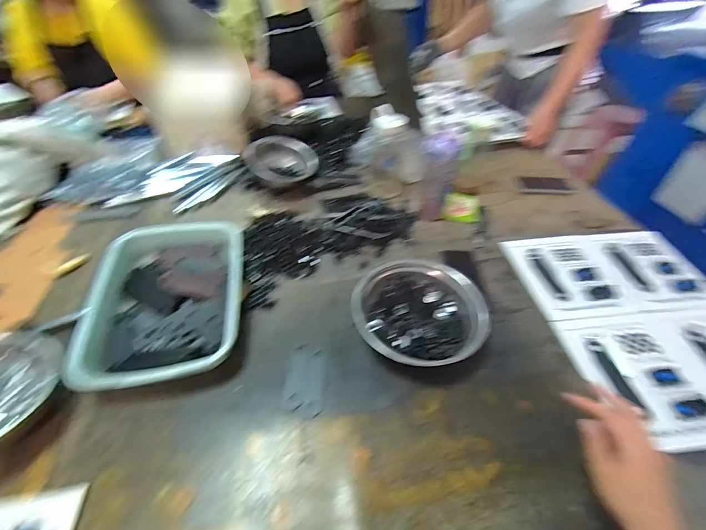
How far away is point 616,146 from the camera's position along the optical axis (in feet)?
5.902

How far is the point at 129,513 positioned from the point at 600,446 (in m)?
0.583

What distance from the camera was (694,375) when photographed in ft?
1.712

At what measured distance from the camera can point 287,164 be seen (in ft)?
3.032

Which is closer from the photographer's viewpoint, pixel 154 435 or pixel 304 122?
pixel 154 435

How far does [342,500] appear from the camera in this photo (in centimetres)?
40.8

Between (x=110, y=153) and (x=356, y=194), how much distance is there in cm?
76.0

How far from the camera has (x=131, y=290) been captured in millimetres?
594

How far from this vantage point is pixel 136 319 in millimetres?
554

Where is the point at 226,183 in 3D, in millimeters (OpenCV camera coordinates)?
(-360, -233, 899)

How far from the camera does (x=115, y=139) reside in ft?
3.295

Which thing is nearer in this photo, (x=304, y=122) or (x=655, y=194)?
(x=304, y=122)

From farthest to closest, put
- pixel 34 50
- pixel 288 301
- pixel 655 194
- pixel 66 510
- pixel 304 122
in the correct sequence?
1. pixel 655 194
2. pixel 34 50
3. pixel 304 122
4. pixel 288 301
5. pixel 66 510

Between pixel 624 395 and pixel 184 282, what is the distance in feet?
2.581

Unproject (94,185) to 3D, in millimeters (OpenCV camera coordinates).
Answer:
(-696, -213, 849)

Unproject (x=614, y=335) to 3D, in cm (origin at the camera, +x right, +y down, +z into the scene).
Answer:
(48.6, 13.1, 58.6)

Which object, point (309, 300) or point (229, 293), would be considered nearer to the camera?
point (229, 293)

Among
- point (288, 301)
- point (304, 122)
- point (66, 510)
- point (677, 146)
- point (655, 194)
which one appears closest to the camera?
point (66, 510)

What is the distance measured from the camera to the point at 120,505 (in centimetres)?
40.6

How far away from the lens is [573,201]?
0.828m

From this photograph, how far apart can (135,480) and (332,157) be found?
88.7 cm

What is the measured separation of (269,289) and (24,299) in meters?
0.492

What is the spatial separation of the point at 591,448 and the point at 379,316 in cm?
33.4
